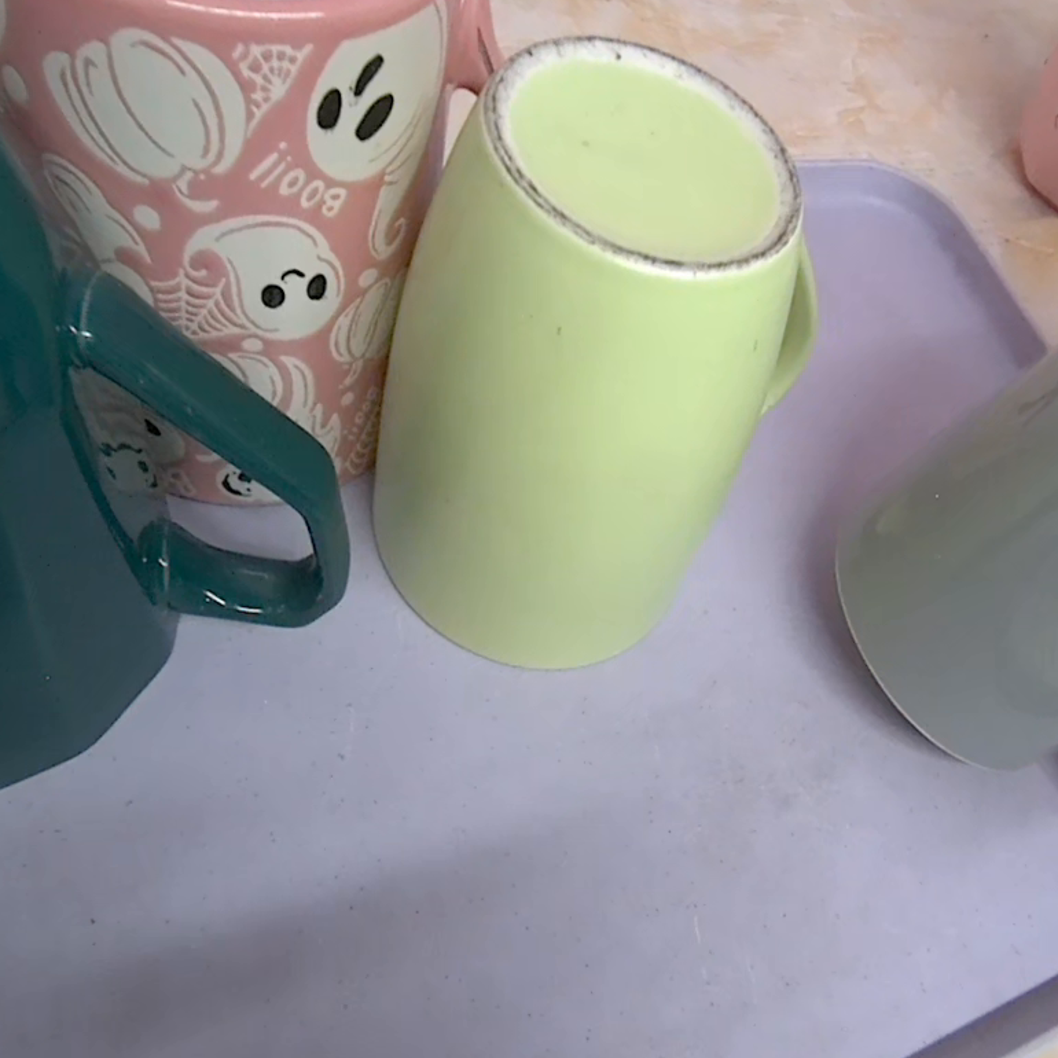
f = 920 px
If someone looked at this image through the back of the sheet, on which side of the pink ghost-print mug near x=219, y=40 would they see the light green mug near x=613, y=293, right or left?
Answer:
Left
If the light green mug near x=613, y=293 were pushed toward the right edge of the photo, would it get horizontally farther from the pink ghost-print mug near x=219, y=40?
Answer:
Yes
